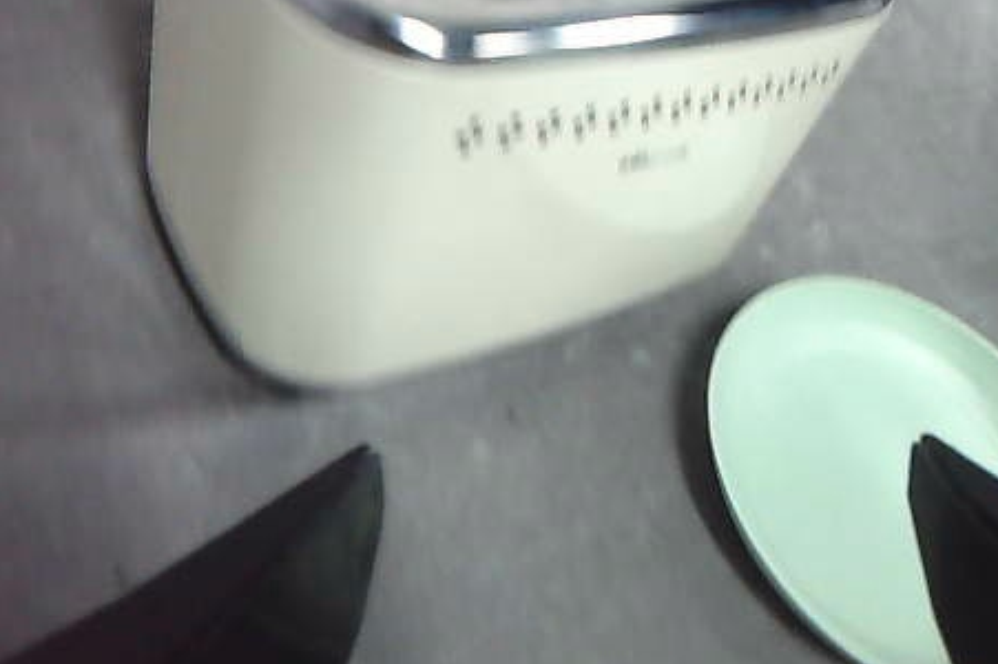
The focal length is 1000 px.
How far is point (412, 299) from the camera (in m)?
0.346
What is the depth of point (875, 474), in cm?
45.8
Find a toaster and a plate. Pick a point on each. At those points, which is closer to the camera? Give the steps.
Toaster: pixel (423, 153), depth ~ 28.9 cm
Plate: pixel (837, 370), depth ~ 49.5 cm
Depths: 28.9 < 49.5
Closer to the camera: toaster
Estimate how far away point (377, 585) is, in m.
0.348
